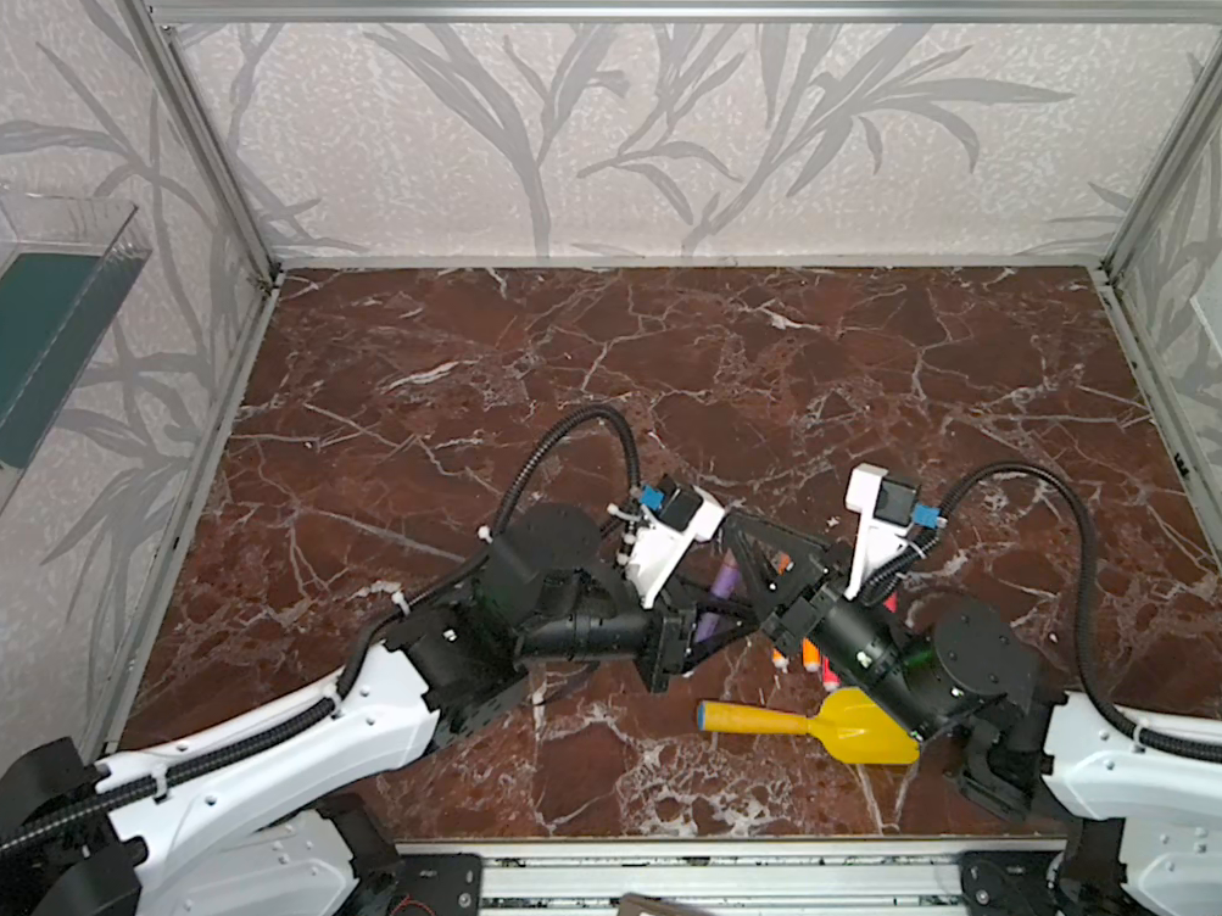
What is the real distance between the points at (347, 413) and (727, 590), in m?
0.587
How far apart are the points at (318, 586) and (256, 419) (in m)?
0.248
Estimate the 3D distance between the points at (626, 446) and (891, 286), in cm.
67.6
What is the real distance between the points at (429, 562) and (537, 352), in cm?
30.1
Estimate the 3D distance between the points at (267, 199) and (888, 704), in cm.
98.5
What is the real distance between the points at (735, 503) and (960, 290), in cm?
46.4
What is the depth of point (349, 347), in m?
1.151
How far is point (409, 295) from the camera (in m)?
1.205
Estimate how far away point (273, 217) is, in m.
1.215
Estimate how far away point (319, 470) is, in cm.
103.2
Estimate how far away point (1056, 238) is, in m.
1.266
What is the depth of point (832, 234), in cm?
125.5
